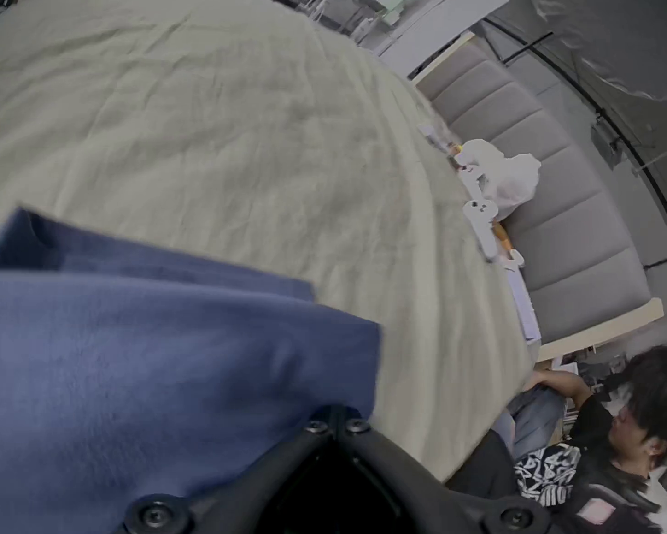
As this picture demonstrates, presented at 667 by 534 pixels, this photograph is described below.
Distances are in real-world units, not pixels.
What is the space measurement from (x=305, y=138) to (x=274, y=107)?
4.6cm

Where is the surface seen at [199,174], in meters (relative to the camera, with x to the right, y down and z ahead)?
(-0.081, -0.058, 0.140)

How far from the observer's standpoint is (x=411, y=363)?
7.22 inches

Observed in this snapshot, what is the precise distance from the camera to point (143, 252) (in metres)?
0.101

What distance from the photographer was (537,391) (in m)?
0.577

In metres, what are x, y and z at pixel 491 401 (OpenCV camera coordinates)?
(0.189, 0.155, 0.245)

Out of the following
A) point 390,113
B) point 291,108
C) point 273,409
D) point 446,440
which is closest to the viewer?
point 273,409

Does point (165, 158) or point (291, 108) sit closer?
point (165, 158)

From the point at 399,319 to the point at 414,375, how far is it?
0.045m

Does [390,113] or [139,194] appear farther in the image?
[390,113]

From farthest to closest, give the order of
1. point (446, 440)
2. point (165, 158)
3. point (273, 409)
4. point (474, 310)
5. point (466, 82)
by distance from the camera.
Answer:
point (466, 82) → point (474, 310) → point (446, 440) → point (165, 158) → point (273, 409)

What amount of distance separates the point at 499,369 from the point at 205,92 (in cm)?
45.2

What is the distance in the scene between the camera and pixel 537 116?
552mm

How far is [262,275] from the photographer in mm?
138

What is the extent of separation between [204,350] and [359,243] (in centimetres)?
14.3

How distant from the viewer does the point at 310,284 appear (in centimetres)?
15.6

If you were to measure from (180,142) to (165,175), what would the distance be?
0.032 metres

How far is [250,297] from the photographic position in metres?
0.119

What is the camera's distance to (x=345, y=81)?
39.2 centimetres

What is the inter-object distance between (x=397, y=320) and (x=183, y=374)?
0.507ft

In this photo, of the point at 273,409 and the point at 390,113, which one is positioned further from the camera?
the point at 390,113

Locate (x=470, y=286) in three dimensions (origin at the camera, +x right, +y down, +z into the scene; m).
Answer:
(0.187, 0.023, 0.323)

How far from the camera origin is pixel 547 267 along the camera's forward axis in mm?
546
